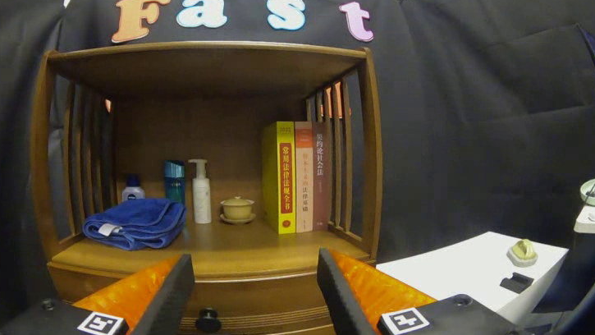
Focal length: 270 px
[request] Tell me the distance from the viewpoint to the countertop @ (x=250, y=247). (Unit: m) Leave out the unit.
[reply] 0.518
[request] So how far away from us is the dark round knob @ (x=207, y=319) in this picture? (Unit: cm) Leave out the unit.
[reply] 34.7
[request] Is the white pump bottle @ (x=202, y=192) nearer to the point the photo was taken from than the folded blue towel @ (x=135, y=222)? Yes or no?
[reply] No
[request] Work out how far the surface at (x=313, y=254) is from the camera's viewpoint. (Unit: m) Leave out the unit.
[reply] 0.483
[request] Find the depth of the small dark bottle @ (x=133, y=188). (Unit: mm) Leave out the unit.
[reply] 647
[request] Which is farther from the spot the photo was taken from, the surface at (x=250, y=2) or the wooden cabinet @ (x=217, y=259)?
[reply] surface at (x=250, y=2)
